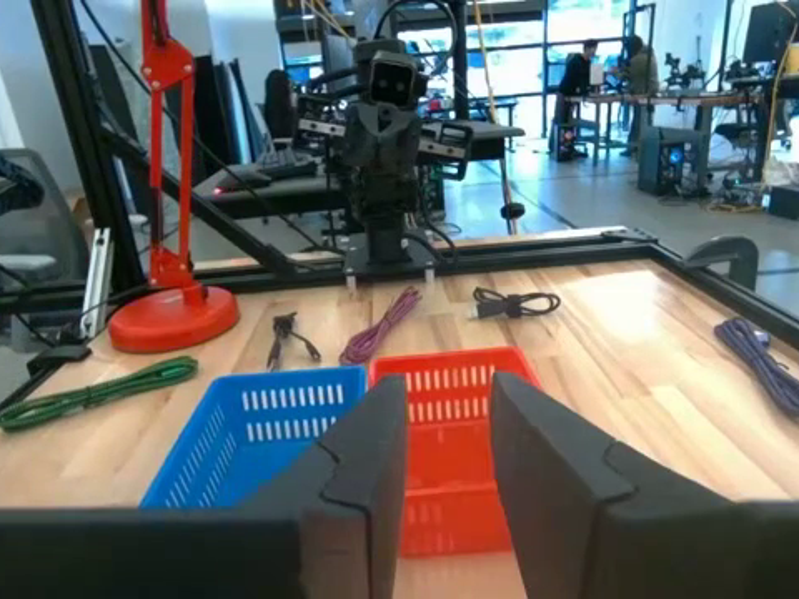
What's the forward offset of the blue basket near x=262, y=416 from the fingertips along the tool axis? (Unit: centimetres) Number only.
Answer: 24.9
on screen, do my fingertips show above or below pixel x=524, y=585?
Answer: above
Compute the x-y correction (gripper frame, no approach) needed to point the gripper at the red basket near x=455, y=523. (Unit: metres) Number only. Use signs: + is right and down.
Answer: 0.019, 0.156
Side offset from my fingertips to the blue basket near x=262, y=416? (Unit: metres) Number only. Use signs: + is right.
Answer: -0.113
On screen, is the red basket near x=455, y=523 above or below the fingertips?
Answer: below
